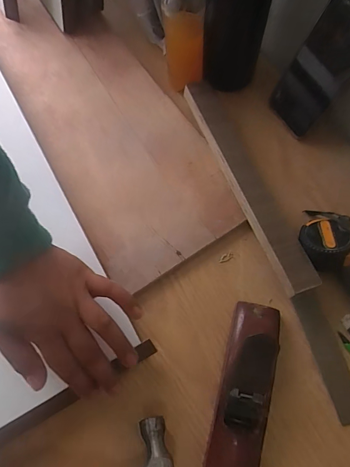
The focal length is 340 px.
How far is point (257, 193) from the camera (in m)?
0.407
